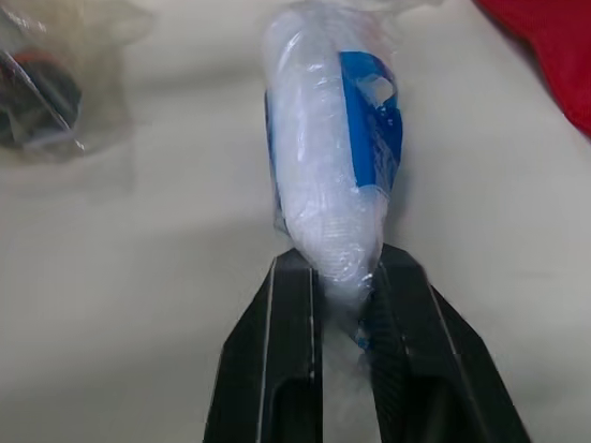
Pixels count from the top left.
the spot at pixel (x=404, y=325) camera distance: 6.6 cm
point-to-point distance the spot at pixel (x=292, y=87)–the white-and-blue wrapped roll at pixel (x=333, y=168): 2.6 cm
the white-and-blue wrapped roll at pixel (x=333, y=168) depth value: 8.8 cm
